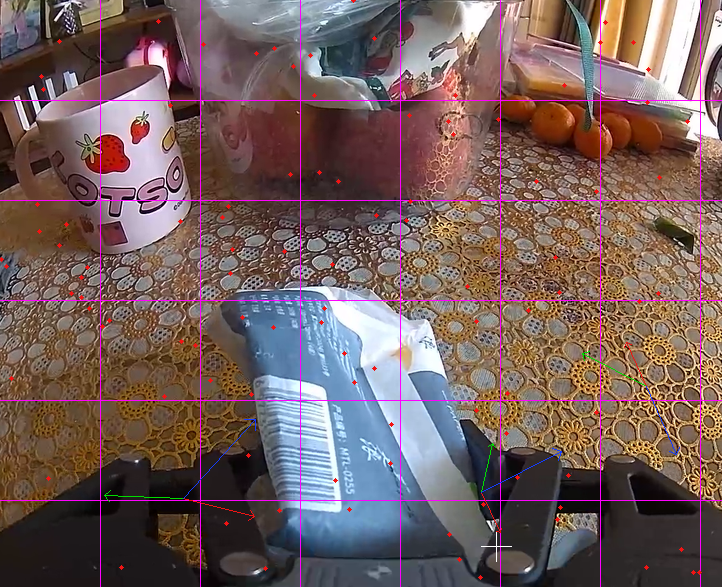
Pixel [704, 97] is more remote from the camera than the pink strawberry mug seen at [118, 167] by 108.5 cm.
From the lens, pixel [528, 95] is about 36.8 cm away.
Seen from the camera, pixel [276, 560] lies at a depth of 6.0 cm.
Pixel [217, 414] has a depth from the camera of 17.6 cm.
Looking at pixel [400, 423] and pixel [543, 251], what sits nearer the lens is pixel [400, 423].
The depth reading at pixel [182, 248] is 25.3 cm.
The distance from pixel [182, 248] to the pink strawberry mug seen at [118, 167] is 6.2 cm.
